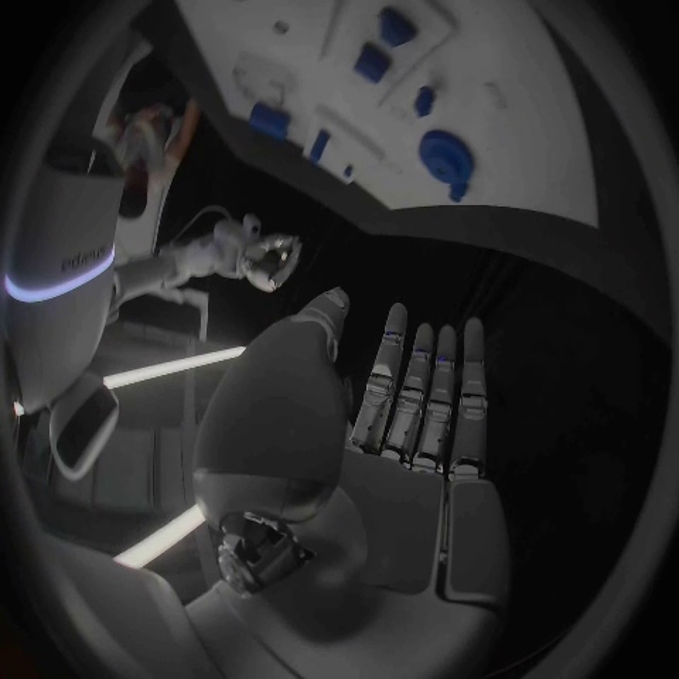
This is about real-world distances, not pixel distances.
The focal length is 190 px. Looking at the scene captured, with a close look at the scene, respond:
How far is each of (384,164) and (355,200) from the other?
20.9cm

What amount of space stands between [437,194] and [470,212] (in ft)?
0.169

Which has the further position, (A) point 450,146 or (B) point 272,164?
(B) point 272,164

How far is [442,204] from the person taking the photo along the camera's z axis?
23.9 centimetres

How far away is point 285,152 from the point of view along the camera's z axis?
311 millimetres

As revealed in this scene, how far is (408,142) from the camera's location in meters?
0.161

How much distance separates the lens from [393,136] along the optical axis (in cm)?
16.3

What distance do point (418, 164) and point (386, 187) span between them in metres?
0.109

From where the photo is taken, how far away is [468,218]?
0.229 meters

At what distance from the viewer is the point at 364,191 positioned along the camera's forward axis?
35.2 centimetres

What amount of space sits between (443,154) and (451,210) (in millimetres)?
127

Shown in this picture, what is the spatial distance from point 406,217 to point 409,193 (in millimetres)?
103

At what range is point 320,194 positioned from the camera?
498 millimetres

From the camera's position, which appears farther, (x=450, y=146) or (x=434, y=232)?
(x=434, y=232)

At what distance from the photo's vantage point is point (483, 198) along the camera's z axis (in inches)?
6.53

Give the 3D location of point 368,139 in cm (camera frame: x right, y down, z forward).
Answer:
(3.1, -19.9, 18.7)

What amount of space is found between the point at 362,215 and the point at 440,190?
12.95 inches

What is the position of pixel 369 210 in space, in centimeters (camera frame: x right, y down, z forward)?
(6.7, -26.2, 43.9)

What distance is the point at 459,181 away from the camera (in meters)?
0.151

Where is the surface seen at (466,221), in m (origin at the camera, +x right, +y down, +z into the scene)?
(0.191, -0.148, 0.241)
